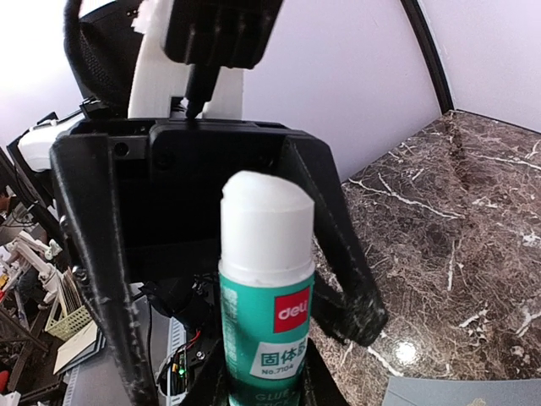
So how far away from us is the teal glue stick in this picture? Report lengths in cm. Return JSON. -> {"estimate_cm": 5.5}
If I want the jaws centered on the teal glue stick vertically in the wrist view, how far up or down do I go? Report lengths in cm. Return JSON. Count up as positive. -> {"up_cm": 6.2}
